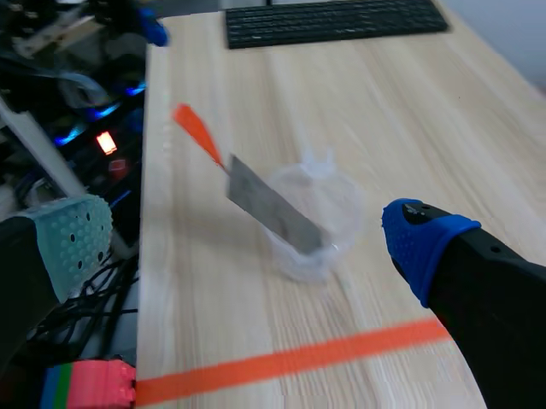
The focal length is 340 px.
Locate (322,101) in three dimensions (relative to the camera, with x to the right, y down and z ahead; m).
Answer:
(0.075, -0.156, 0.503)

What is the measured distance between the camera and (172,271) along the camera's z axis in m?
0.35

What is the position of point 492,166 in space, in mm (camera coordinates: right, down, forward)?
(283, -50, 422)

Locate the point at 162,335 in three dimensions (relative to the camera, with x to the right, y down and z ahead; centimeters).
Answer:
(-10.3, 12.3, 31.4)

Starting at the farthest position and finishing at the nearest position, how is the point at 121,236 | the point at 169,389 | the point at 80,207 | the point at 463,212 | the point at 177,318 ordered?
the point at 121,236 → the point at 463,212 → the point at 177,318 → the point at 169,389 → the point at 80,207

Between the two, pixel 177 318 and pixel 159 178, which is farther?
pixel 159 178

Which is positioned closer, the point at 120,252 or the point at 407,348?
the point at 407,348

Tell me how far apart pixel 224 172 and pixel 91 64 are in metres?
0.83

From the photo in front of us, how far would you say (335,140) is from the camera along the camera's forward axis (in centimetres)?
45.5

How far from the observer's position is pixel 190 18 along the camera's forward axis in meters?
0.66

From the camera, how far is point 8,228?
8.0cm

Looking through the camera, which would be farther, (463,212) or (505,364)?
(463,212)

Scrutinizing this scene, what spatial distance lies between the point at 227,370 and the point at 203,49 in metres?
0.53

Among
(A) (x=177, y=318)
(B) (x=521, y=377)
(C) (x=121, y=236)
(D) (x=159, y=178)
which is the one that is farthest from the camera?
(C) (x=121, y=236)

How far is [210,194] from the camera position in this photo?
16.04 inches

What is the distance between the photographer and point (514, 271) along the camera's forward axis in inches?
2.57

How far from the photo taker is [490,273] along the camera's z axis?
7.1 centimetres

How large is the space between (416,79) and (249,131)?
11.37 inches

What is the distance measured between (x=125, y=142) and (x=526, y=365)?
3.778 ft

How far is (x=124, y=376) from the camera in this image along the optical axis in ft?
0.91

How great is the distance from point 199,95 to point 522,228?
0.47 metres

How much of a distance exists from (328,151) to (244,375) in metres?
0.28

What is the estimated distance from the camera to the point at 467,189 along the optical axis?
1.317ft
